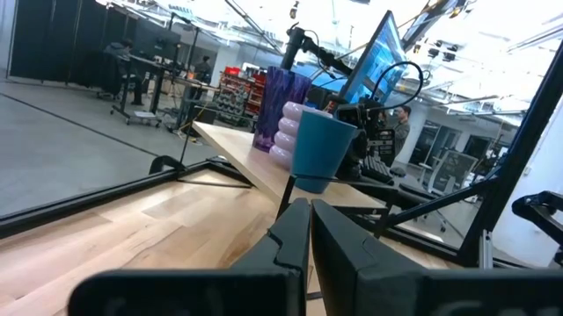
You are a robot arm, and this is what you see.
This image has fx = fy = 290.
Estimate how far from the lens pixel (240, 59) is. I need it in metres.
4.619
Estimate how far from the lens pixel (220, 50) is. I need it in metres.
4.605
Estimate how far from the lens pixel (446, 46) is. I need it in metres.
4.191
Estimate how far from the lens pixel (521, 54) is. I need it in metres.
3.902
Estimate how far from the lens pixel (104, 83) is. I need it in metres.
4.408
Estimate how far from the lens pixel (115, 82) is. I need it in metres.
4.370
